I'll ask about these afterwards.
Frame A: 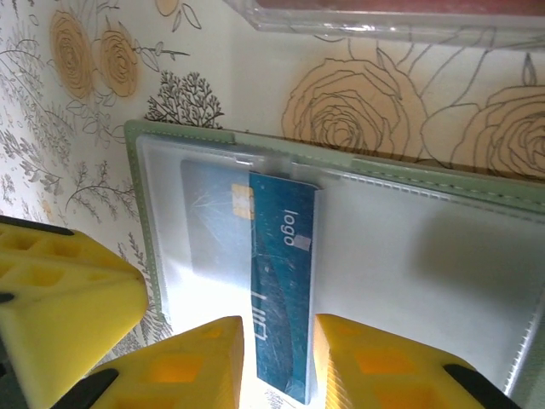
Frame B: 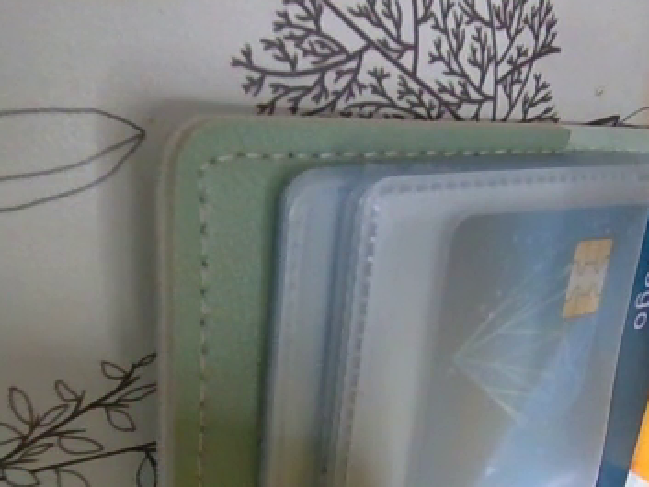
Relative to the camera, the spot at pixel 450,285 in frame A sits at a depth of 8.2 centimetres.
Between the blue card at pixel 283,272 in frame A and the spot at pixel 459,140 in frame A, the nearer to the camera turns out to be the spot at pixel 459,140 in frame A.
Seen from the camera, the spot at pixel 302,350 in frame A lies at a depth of 11.7 centimetres.
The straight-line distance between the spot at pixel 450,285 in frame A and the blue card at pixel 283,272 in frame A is 5.0 centimetres.
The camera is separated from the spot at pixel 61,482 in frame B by 7.4 centimetres.
